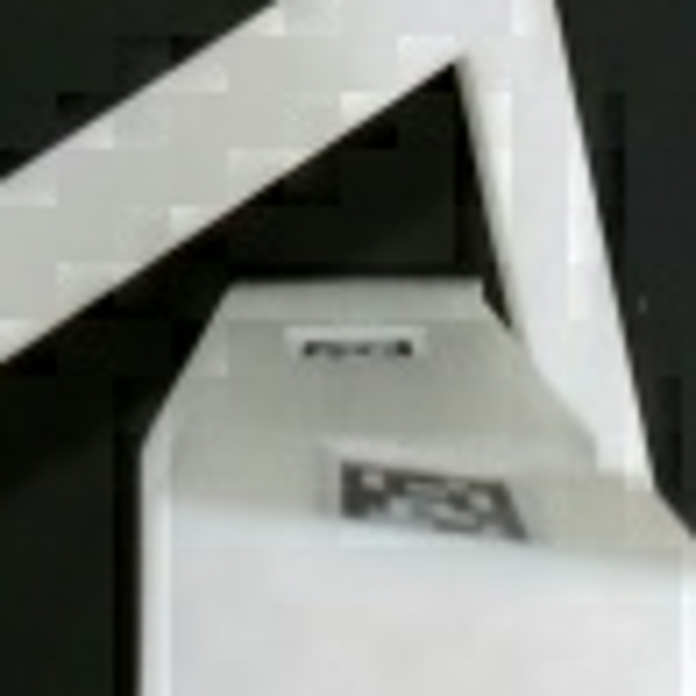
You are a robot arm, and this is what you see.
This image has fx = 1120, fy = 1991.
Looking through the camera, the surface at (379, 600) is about 105 millimetres away.
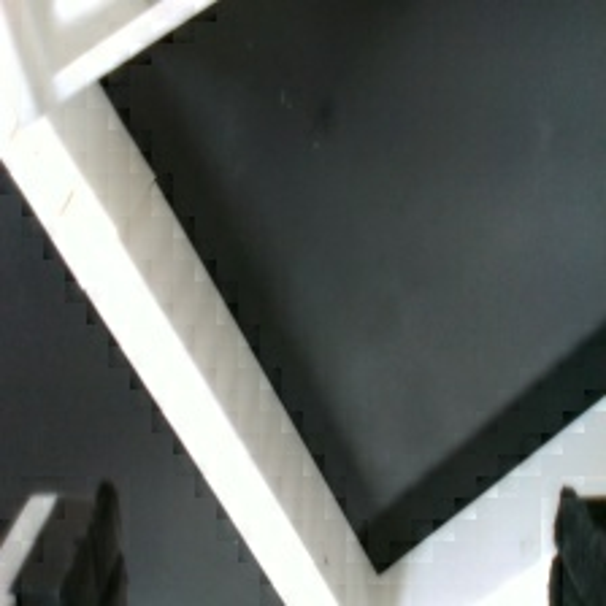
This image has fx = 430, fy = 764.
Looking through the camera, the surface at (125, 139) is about 161 millimetres away.
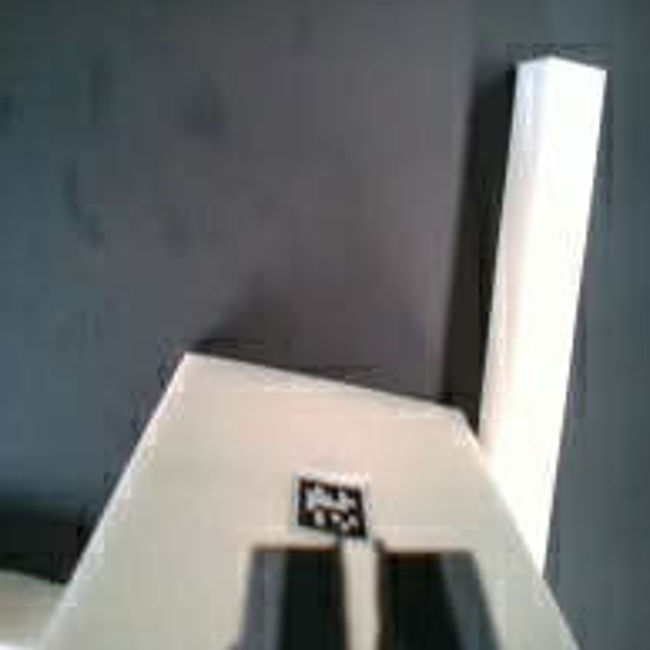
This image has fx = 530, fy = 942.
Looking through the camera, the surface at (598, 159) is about 218 millimetres away.
